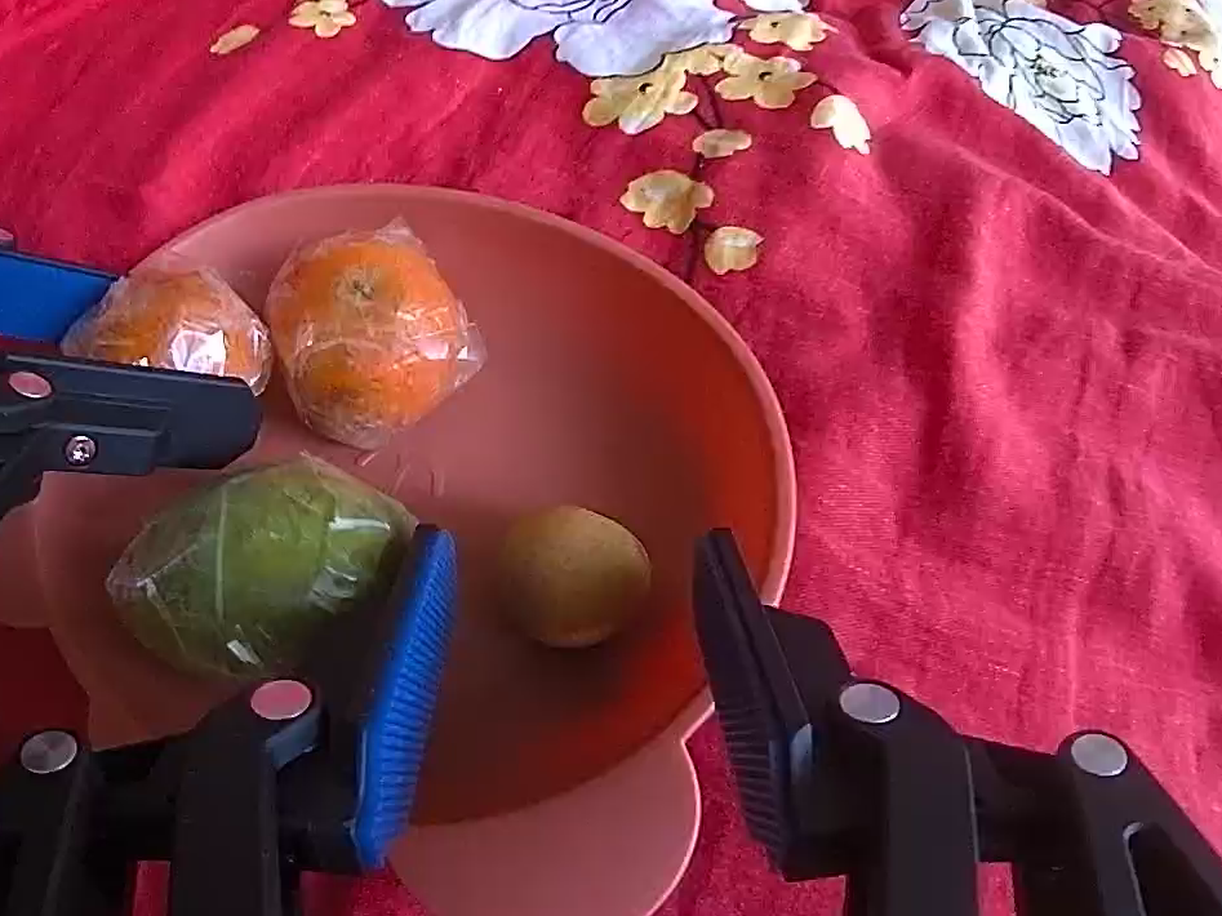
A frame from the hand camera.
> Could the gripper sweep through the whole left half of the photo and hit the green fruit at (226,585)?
Yes
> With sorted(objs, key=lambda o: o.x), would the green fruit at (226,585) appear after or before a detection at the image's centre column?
Before
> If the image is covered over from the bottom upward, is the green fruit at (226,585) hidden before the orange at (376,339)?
Yes
